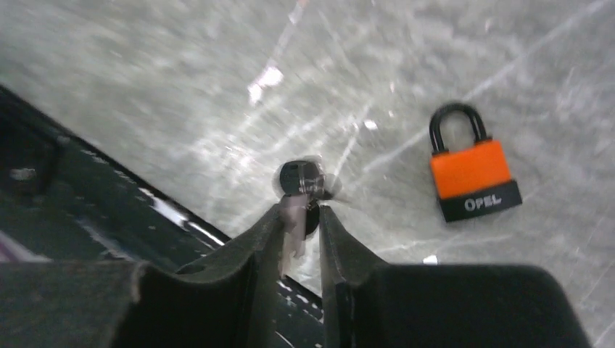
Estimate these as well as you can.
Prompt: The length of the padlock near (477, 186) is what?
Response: 7.2 centimeters

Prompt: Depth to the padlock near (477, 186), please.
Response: 18.9 centimeters

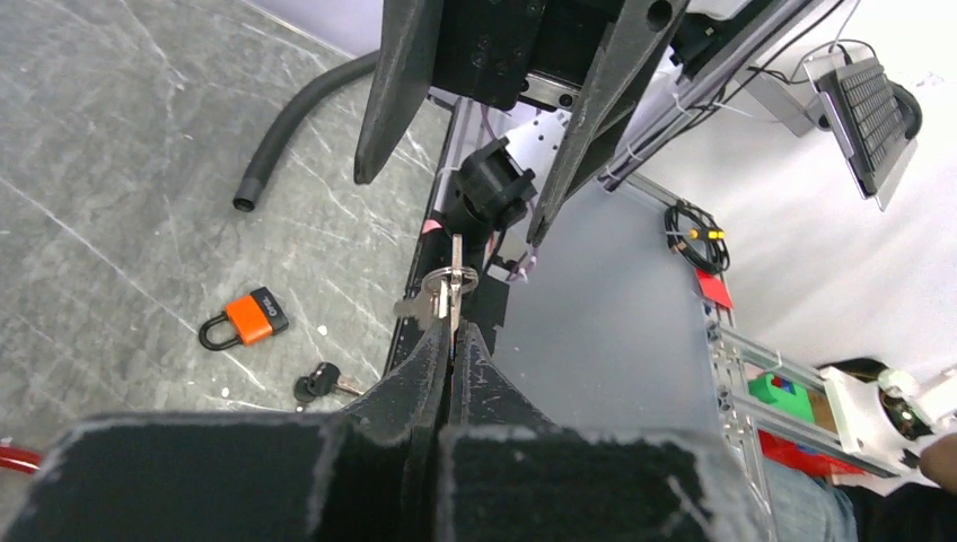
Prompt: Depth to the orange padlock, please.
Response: 45.2 centimeters

